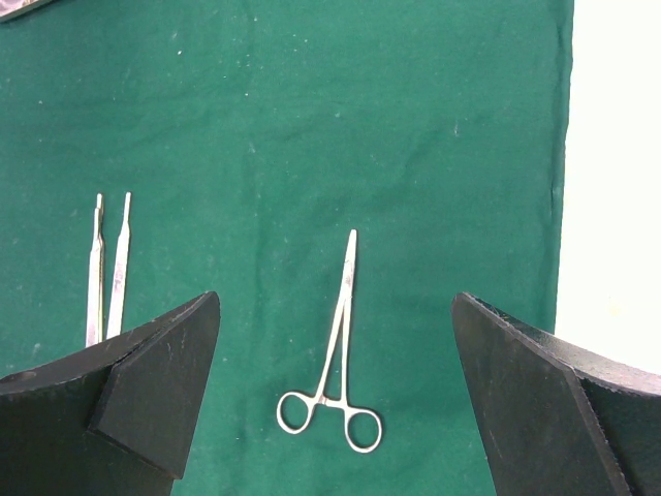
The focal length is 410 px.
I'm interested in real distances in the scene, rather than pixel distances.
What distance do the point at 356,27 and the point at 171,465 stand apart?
0.242 meters

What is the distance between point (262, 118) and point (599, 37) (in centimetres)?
19.6

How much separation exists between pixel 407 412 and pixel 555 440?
184 millimetres

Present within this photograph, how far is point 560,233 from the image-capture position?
0.223m

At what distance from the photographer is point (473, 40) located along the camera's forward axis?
0.226m

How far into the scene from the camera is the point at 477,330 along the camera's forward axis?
0.123 meters

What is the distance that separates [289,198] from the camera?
0.861 feet

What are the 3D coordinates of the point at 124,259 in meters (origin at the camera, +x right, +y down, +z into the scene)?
(-0.158, 0.004, 0.298)

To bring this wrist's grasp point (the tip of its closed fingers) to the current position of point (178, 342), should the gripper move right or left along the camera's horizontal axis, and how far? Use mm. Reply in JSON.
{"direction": "left", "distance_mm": 43}

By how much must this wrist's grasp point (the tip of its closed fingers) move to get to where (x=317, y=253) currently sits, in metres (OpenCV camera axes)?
(-0.012, -0.018, 0.111)

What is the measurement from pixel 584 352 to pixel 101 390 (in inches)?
3.95

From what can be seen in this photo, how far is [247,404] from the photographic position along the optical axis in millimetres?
280

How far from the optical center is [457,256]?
0.238m

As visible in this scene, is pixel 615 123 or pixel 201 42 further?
pixel 201 42

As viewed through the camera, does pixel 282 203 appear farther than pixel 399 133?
Yes

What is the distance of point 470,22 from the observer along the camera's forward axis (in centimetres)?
22.6

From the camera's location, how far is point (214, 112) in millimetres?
271

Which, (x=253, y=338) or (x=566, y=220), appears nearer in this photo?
(x=566, y=220)

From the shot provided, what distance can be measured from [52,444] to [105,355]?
2.6 cm

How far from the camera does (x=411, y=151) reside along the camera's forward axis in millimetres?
240

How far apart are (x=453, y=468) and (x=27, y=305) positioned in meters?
0.344

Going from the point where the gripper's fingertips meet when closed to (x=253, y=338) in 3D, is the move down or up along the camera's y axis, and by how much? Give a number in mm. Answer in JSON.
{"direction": "down", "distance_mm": 39}

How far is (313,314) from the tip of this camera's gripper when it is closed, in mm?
117

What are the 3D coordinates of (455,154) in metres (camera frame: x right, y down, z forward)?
(0.068, -0.058, 0.234)

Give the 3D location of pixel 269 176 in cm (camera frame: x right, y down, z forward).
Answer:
(-4.5, -5.1, 26.5)
